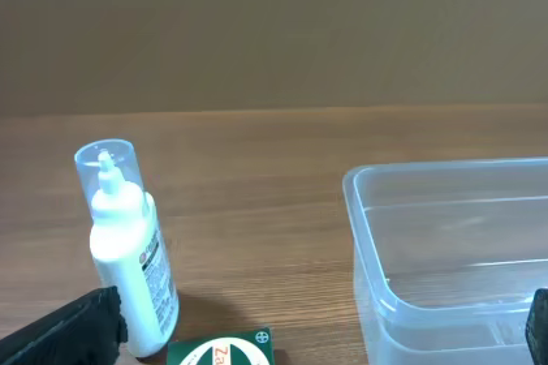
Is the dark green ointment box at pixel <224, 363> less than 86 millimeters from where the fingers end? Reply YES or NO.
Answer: NO.
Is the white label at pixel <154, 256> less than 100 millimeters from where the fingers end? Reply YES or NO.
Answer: NO.
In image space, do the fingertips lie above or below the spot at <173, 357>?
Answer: Above.
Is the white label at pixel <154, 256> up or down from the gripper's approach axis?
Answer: Down.
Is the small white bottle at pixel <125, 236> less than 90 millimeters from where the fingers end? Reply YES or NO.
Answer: NO.
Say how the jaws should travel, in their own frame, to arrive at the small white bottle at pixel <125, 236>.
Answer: Left: 110 millimeters, down: 66 millimeters, forward: 116 millimeters.
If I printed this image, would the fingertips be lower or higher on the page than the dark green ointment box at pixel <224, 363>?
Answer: Higher.
